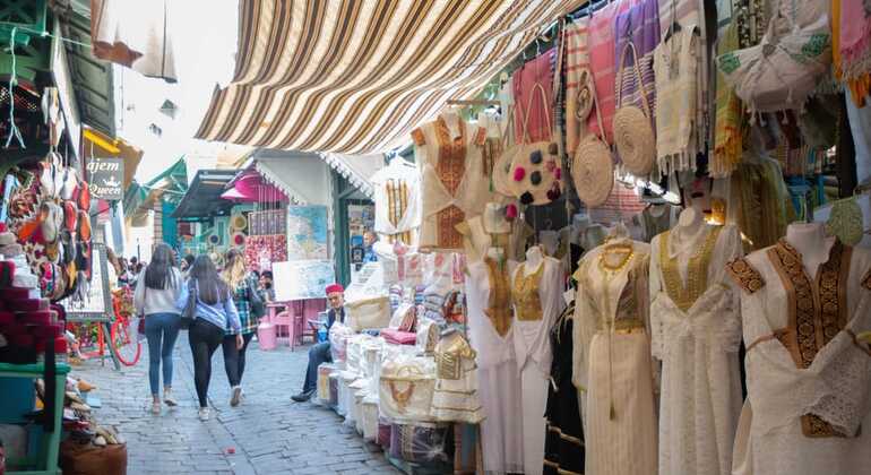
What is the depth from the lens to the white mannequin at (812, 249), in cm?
280.1
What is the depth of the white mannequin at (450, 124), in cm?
564.8
